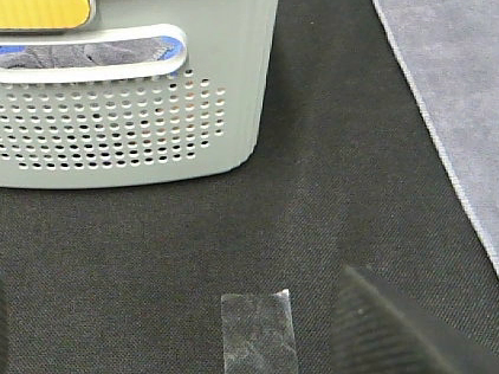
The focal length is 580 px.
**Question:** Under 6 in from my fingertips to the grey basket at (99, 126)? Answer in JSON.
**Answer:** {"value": false}

